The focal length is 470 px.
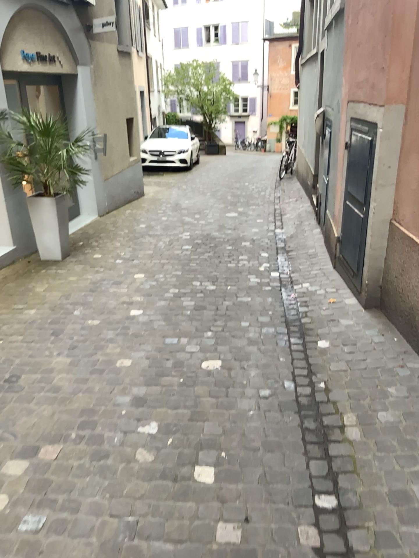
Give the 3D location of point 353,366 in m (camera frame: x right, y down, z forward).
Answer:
(0.87, 0.56, 2.80)

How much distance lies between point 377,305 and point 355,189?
93 centimetres

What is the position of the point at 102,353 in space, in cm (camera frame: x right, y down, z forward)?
(-69, 53, 306)

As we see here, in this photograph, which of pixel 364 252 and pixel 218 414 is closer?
pixel 218 414

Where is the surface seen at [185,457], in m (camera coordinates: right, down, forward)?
(-0.11, 0.84, 2.12)

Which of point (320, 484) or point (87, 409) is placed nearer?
point (320, 484)

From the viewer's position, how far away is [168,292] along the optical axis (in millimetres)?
4090

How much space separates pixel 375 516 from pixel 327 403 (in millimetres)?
751

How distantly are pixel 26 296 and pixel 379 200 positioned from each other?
116 inches

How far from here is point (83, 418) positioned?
7.85 ft

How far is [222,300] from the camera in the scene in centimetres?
391

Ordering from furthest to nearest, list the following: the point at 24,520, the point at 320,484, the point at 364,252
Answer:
the point at 364,252
the point at 320,484
the point at 24,520

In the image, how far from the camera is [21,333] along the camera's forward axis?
10.9 ft

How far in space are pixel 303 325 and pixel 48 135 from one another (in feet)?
10.4

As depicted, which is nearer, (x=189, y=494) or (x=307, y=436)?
(x=189, y=494)

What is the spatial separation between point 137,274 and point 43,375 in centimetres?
184

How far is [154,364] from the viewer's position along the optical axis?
293 centimetres

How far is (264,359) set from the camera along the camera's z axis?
297 cm

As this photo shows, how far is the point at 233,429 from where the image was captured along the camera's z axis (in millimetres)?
2312

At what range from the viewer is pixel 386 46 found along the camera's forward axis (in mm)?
3105

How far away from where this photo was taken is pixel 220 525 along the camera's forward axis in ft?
5.81

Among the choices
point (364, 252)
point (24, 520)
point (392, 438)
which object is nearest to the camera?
point (24, 520)

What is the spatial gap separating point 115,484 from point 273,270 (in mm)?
2942
